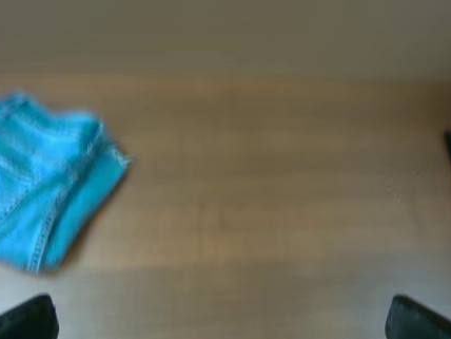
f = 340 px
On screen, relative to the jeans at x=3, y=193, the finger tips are lower.
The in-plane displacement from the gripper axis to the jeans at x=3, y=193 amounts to 286 millimeters left and 123 millimeters down.
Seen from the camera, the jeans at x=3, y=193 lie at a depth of 436 millimeters.
